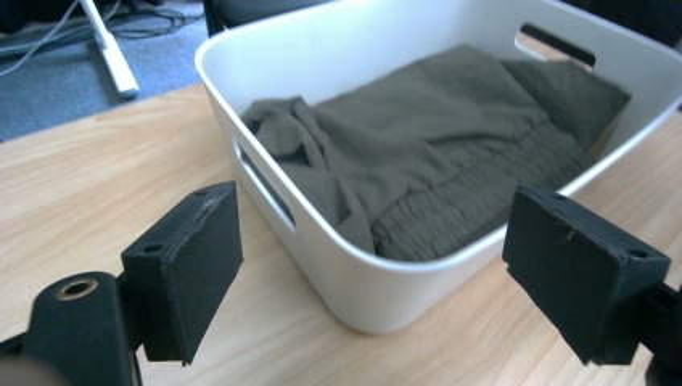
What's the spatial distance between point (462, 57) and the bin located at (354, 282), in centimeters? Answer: 26.0
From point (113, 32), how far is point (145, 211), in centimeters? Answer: 176.7
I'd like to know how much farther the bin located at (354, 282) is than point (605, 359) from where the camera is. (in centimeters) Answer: 7.4
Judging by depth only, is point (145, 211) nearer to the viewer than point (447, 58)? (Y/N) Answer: Y
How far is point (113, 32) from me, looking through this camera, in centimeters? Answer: 157.5
